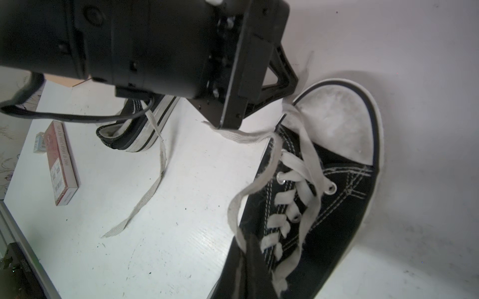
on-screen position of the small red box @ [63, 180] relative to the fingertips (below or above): above
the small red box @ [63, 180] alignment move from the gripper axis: 0.336m left, then 0.103m down
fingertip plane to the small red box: 0.194m
